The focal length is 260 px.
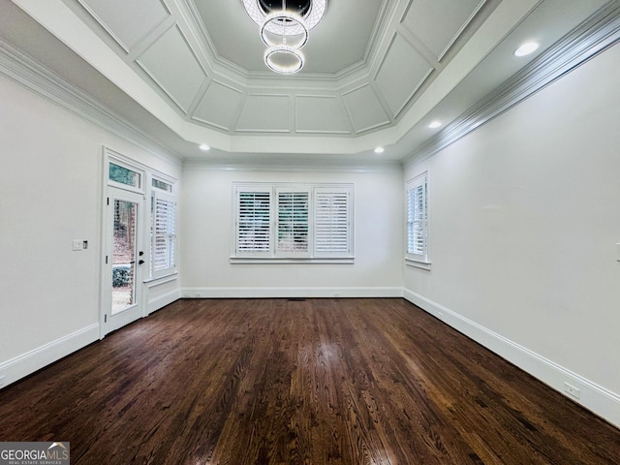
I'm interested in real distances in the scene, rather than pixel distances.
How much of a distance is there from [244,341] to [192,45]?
380 cm

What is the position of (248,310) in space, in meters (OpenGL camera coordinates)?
(-1.09, -1.38, -4.59)

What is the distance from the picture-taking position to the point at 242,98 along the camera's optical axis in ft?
14.1

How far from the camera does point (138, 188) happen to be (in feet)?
13.4

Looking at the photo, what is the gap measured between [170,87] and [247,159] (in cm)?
191

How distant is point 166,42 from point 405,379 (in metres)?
4.45

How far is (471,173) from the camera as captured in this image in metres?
3.45

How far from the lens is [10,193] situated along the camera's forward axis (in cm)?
233

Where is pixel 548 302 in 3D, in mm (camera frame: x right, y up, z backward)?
(2178, -641, -2361)

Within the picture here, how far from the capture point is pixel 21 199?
2.42 m

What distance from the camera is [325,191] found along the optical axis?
552 cm

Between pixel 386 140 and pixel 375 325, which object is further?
pixel 386 140

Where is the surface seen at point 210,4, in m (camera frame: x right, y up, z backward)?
(-1.13, 2.58, -2.93)

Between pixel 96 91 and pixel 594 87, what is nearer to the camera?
pixel 594 87

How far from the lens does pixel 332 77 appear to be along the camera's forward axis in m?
4.16

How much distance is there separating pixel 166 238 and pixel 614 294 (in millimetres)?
5748

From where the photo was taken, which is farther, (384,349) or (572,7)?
(384,349)

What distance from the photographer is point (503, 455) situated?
5.13ft

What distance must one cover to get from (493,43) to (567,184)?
1374mm

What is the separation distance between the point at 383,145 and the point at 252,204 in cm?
283

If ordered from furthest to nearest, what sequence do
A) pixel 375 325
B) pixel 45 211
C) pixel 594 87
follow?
pixel 375 325
pixel 45 211
pixel 594 87

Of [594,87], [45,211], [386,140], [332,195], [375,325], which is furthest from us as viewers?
[332,195]

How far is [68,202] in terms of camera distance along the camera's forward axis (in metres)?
2.87
